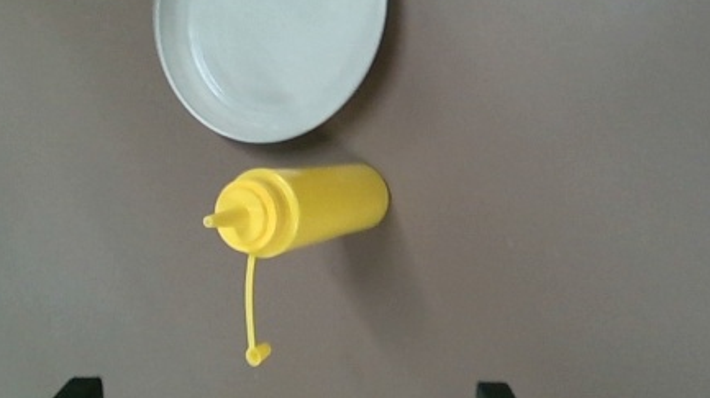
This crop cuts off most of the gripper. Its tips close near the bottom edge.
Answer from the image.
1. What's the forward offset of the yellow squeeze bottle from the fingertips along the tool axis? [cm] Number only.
15
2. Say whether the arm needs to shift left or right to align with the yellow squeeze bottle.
left
